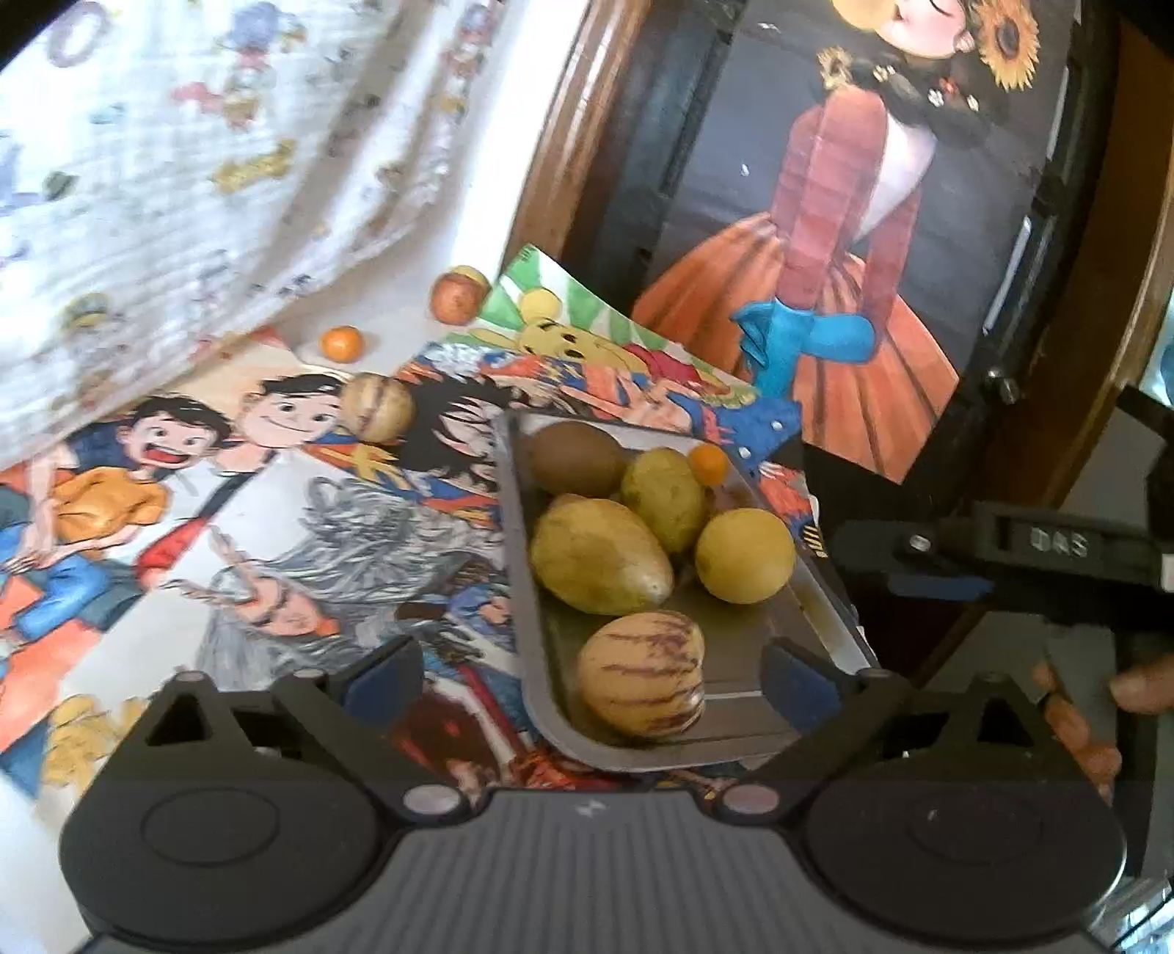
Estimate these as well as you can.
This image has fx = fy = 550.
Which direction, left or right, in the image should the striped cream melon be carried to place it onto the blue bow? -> Right.
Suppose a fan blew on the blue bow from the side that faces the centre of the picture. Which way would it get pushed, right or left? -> Right.
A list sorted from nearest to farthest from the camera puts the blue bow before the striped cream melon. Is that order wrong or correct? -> Wrong.
